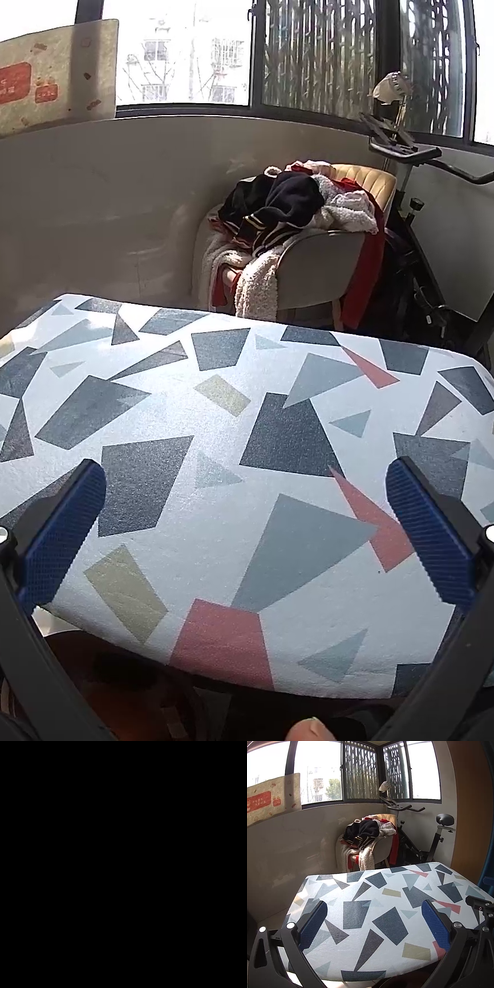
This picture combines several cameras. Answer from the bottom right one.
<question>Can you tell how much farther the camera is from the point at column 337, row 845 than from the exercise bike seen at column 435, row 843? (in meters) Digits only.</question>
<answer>0.19</answer>
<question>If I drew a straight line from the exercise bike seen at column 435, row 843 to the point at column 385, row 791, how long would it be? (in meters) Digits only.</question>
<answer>1.25</answer>
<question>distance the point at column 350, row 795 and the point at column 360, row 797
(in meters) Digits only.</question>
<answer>0.18</answer>
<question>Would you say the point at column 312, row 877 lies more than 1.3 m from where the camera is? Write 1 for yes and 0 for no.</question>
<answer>0</answer>
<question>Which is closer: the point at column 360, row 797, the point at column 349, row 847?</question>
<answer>point at column 349, row 847</answer>
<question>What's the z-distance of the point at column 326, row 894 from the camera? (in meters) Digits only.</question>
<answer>0.52</answer>
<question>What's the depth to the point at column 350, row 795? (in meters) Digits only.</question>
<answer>1.42</answer>
